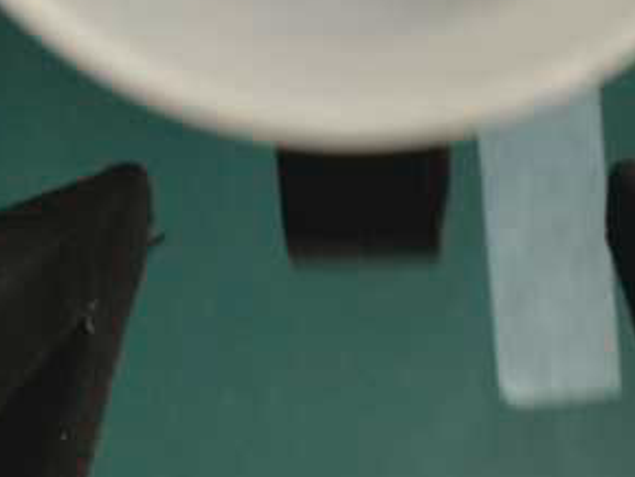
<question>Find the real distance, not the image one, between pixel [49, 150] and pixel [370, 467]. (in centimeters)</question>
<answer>That's roughly 6.7 centimeters.</answer>
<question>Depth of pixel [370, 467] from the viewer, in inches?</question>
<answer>It's about 8.4 inches away.</answer>
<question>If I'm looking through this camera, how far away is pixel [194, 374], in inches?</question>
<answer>I'd say 8.4 inches.</answer>
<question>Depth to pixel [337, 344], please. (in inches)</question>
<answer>The camera is 8.3 inches from pixel [337, 344].</answer>
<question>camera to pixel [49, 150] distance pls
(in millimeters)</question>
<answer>Approximately 209 millimeters.</answer>
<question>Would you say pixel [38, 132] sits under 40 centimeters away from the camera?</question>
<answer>Yes.</answer>
